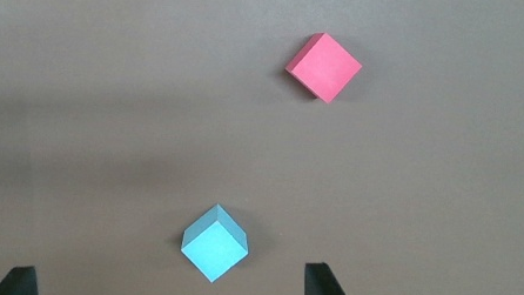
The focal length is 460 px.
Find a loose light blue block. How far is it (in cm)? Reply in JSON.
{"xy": [214, 243], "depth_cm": 56.3}
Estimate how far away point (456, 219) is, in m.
0.61
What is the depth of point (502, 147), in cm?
59.1
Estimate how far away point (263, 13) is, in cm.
57.9
